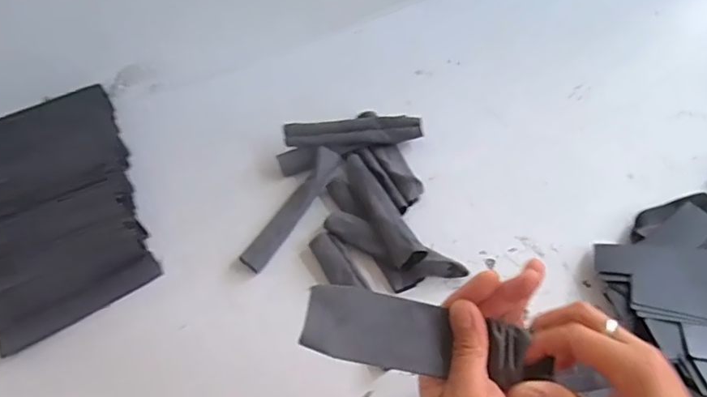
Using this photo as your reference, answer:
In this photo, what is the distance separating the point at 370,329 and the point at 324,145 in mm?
451

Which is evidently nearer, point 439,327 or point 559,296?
point 439,327

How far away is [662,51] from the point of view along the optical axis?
79.9 cm

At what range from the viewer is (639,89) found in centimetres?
75.2

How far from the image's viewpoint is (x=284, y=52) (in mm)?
976

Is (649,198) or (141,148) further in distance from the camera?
(141,148)

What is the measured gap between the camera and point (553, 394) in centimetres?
30.9

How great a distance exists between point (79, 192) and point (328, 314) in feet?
1.73

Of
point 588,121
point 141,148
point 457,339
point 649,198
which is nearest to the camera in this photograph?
point 457,339

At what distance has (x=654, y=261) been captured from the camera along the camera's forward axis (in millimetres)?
583

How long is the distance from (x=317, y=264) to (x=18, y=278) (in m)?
0.35

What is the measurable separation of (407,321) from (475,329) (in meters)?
0.04

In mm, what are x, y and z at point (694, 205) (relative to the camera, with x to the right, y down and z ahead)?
(400, 8, 611)

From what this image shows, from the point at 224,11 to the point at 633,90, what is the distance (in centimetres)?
65.7

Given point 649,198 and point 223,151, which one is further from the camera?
point 223,151

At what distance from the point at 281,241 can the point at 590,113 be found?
45.3 centimetres

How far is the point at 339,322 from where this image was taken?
1.077ft

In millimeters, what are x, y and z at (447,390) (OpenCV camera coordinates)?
(57, 115, 322)

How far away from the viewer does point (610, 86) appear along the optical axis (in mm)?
756

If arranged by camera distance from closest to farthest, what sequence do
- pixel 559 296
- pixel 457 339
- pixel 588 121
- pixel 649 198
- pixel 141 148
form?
1. pixel 457 339
2. pixel 559 296
3. pixel 649 198
4. pixel 588 121
5. pixel 141 148

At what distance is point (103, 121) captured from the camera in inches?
34.62

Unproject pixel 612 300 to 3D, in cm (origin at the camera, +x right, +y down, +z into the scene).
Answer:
(27.5, 10.8, 55.6)

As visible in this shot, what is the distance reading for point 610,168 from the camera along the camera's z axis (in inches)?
27.41
